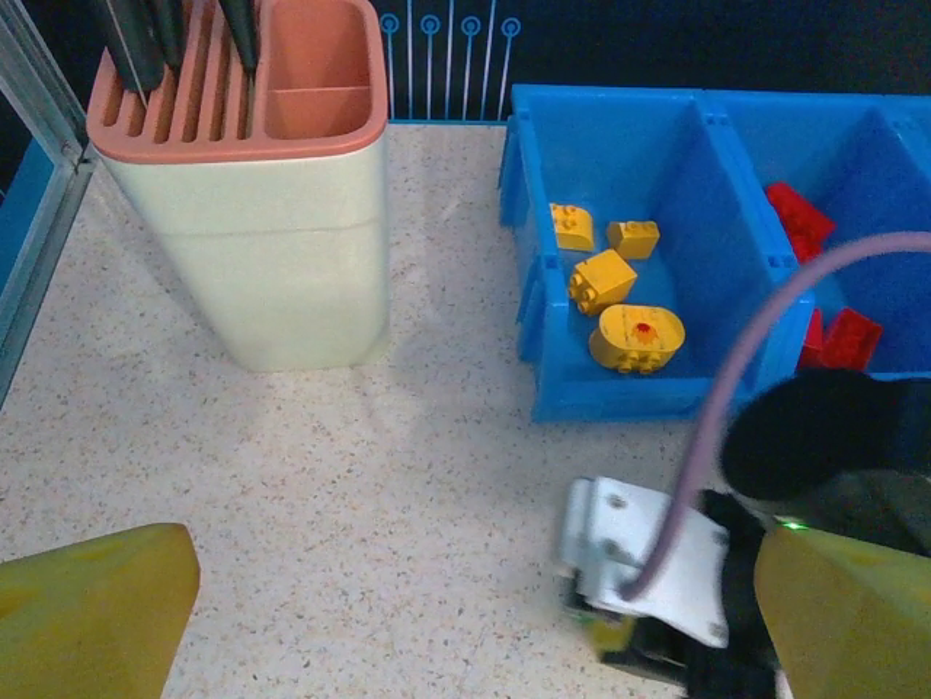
If the tall beige holder @ column 266, row 210 were shoved to the right across the picture, would it head toward the edge or the middle?
A) the edge
B) the middle
B)

Ignoring the half of the frame that the tall beige holder @ column 266, row 210 is in, which half remains to look at, right or left?
A) left
B) right
B)

